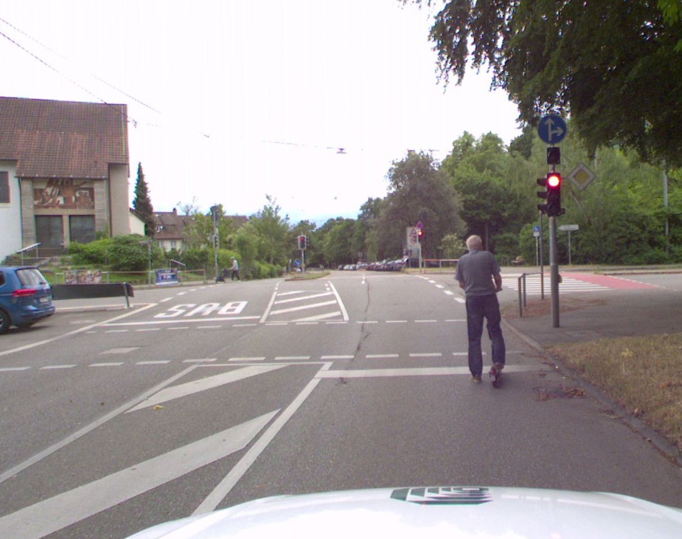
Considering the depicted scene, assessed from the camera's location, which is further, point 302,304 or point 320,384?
point 302,304

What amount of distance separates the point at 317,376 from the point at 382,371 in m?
0.90

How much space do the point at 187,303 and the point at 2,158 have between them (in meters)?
31.1

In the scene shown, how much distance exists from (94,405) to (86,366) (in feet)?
10.1

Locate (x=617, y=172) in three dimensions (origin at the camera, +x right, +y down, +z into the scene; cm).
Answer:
(1904, -657, 3874)

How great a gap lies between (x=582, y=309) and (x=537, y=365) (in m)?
7.45

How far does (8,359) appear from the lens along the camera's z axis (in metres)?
11.1

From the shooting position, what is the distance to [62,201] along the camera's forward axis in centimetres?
4584

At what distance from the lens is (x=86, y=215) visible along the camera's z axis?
46515 millimetres

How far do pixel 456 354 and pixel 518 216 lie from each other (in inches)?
2110

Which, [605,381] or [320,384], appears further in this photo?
[320,384]

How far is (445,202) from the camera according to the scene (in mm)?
51546

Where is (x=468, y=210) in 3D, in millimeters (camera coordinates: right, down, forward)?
(13234, -5960, 60116)

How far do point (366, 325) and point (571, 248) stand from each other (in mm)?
31902

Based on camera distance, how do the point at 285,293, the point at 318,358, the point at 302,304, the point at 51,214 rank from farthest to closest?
the point at 51,214 → the point at 285,293 → the point at 302,304 → the point at 318,358

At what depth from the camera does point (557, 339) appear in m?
9.94

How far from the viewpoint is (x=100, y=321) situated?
17.0m

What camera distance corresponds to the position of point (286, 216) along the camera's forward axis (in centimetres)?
6313

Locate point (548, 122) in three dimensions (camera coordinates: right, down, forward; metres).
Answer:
(4.19, -2.92, 11.53)

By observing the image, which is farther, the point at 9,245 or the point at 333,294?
the point at 9,245

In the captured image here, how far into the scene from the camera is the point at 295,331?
42.0 ft

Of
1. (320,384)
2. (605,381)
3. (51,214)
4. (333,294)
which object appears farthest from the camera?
(51,214)

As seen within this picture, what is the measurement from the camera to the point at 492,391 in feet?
22.5
